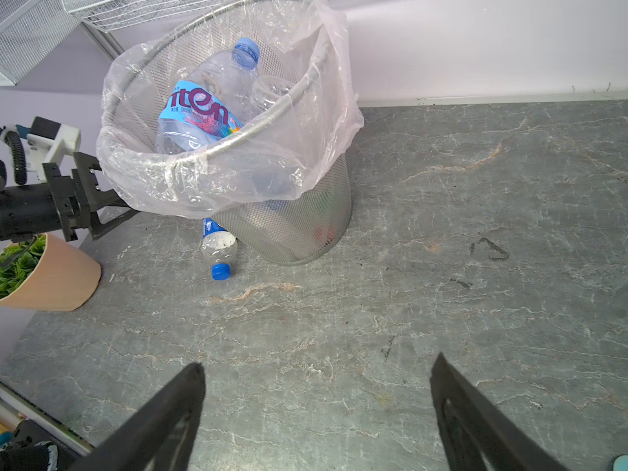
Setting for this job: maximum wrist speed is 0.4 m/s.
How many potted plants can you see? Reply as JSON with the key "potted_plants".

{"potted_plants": 1}

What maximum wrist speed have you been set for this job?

My maximum wrist speed is set to 0.4 m/s.

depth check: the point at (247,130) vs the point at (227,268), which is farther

point at (227,268)

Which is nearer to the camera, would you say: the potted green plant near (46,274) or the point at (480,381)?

point at (480,381)

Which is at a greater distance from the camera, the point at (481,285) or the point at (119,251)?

point at (119,251)

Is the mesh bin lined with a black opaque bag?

No, the bag is clear.

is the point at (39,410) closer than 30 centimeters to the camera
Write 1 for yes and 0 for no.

0

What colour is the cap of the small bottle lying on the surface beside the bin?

Blue.

